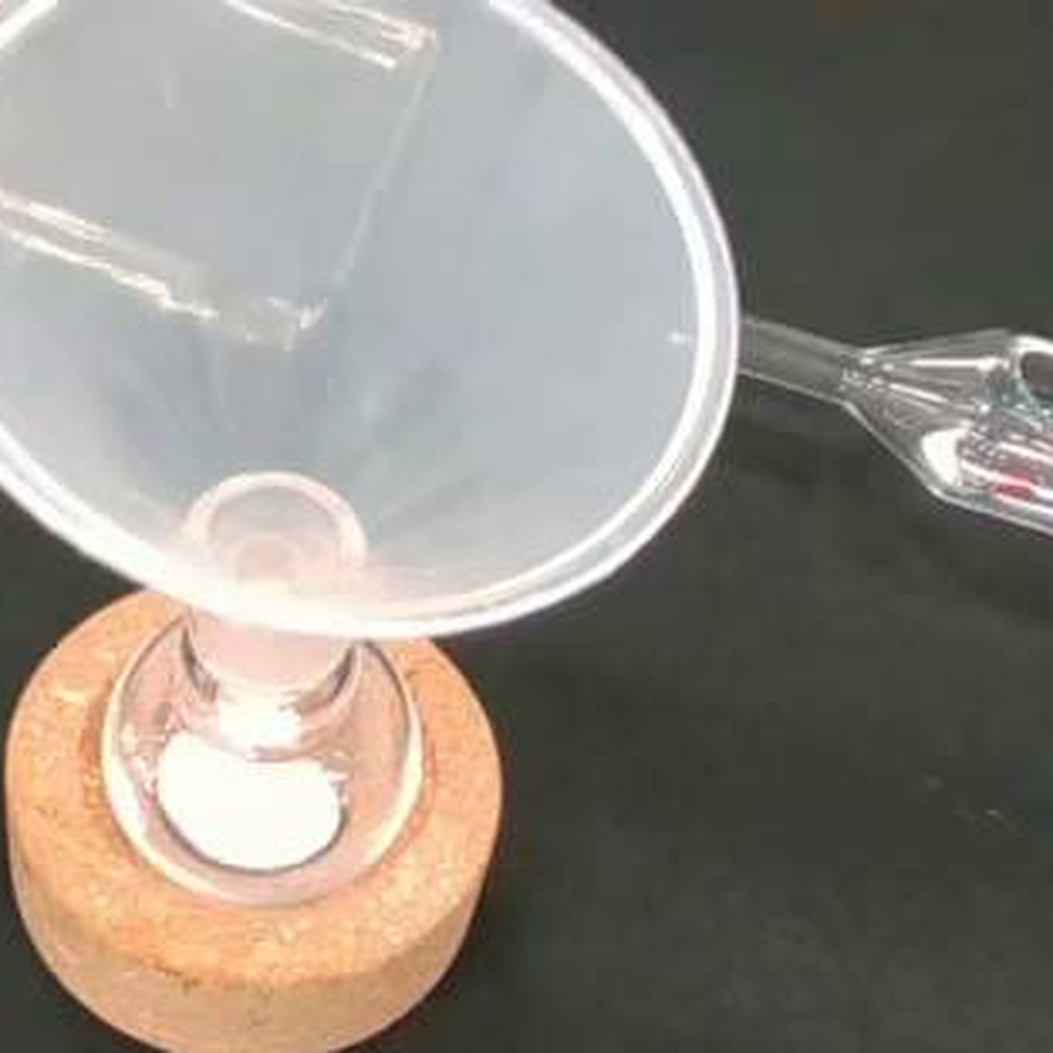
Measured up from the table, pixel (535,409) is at 13.1 centimetres.
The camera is 30.8 centimetres above the table.
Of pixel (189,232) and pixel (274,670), pixel (274,670) is lower.
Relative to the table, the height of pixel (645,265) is 14.7 centimetres.
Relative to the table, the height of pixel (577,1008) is 0.0 centimetres.
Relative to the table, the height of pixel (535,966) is 0.0 centimetres.
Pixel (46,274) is 13.7 centimetres above the table.
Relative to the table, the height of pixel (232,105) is 14.3 centimetres.
